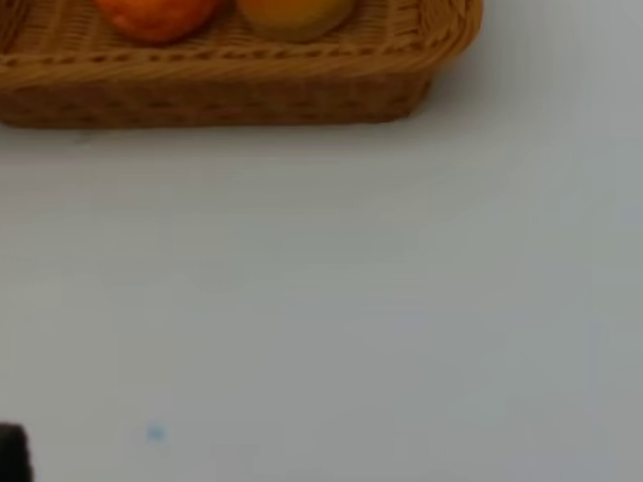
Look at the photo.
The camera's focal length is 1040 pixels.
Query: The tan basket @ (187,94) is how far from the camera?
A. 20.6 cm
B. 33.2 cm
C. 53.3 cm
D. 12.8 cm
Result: C
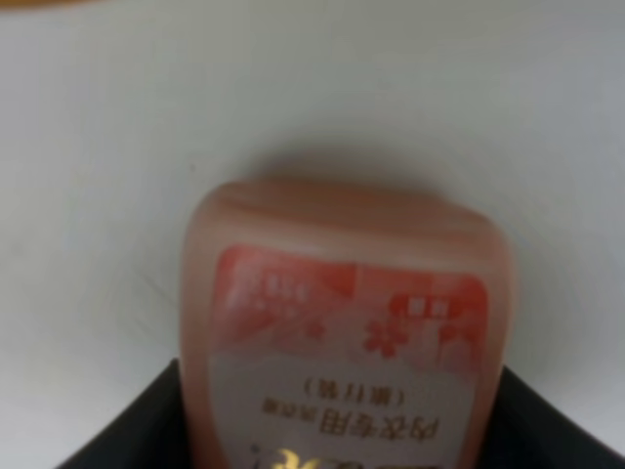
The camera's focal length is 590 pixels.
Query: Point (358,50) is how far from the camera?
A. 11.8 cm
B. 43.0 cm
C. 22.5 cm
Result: A
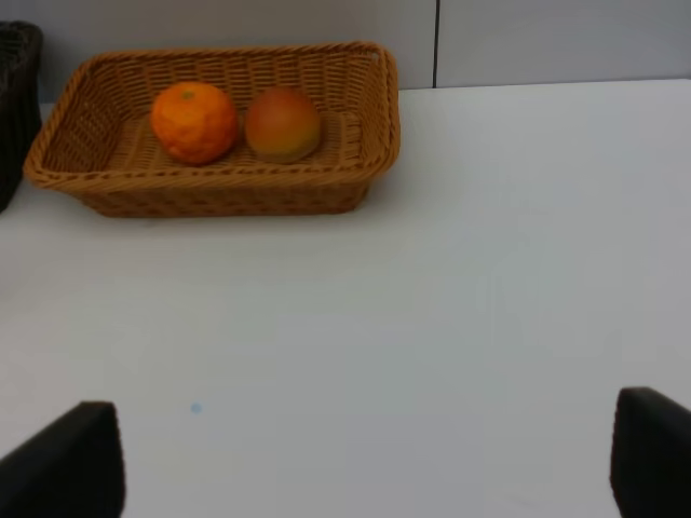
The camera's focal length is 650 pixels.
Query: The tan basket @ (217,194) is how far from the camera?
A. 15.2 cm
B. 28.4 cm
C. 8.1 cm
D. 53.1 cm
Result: D
